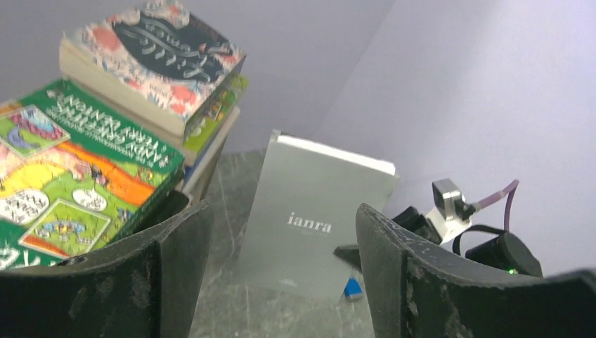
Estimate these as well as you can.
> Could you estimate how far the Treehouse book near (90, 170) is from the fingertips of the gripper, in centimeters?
18.8 centimeters
